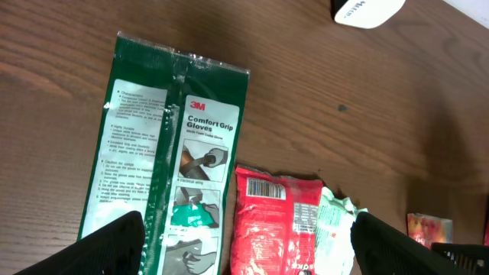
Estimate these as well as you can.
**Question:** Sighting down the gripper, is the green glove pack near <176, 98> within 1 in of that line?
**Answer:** no

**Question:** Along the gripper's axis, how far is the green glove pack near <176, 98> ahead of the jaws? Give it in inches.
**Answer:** about 6.9 in

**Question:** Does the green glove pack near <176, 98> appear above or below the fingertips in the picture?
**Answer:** above

